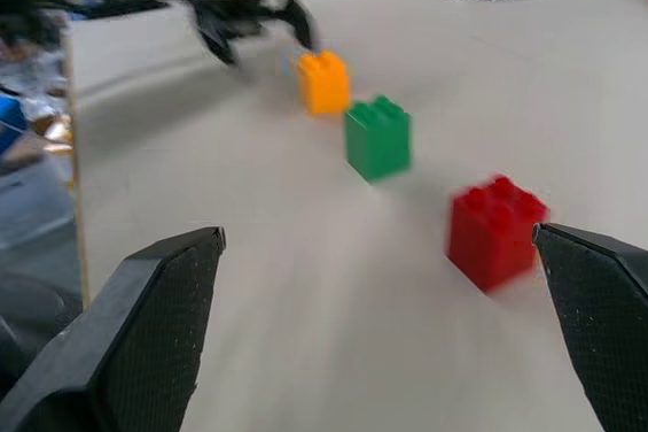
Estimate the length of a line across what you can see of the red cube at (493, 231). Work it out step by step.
Actual span ≈ 5.3 cm
Edges: (458, 268), (531, 194)
Span in pixels = √((531 - 458)² + (268 - 194)²) = 104 px
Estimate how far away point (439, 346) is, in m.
0.200
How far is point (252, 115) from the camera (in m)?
0.397
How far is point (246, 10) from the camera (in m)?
0.411
